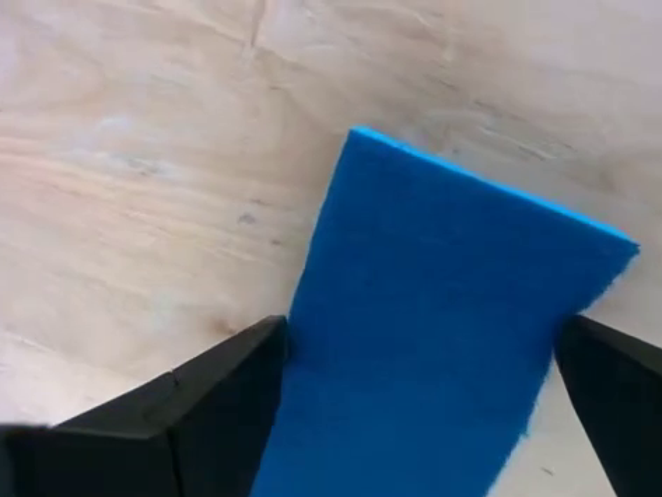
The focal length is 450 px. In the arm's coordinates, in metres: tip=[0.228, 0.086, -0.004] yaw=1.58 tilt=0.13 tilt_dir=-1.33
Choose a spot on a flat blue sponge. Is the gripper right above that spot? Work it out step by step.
Flat blue sponge: pixel (441, 336)
Going straight down, the gripper lands at: (417, 330)
Offset right in the picture ≈ 0.006 m
Offset up in the picture ≈ 0.001 m
Picture right, in the arm's axes = (cos(yaw), sin(yaw)) = (cos(1.58), sin(1.58)) = (-0.009, 1.000)
Picture up, in the arm's axes = (-sin(yaw), cos(yaw)) = (-1.000, -0.009)
Move = offset right * picture right + offset up * picture up = 0.006 * (-0.009, 1.000) + 0.001 * (-1.000, -0.009) = (-0.001, 0.006) m
Target = tip + move = (0.228, 0.086) + (-0.001, 0.006) = (0.227, 0.092) m
Length of the move = sqrt((-0.001)^2 + 0.006^2) = 0.006 m
Lined up (within 0.02 m)? 0.006 < 0.02, so yes
